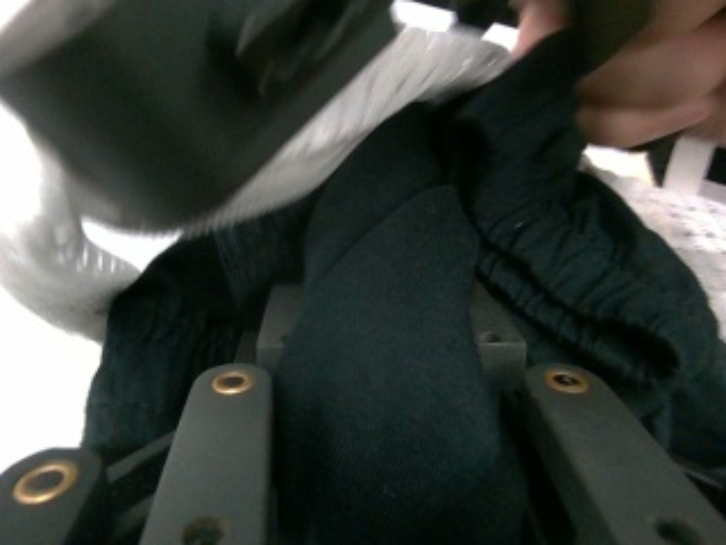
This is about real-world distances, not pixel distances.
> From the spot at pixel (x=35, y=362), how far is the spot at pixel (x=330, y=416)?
144 mm
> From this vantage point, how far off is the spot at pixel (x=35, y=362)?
162 mm
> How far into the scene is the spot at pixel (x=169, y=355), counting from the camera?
96 mm
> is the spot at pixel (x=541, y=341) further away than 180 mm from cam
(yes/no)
no
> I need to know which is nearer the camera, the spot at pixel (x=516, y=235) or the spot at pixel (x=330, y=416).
the spot at pixel (x=330, y=416)
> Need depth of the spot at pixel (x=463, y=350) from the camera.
74 mm
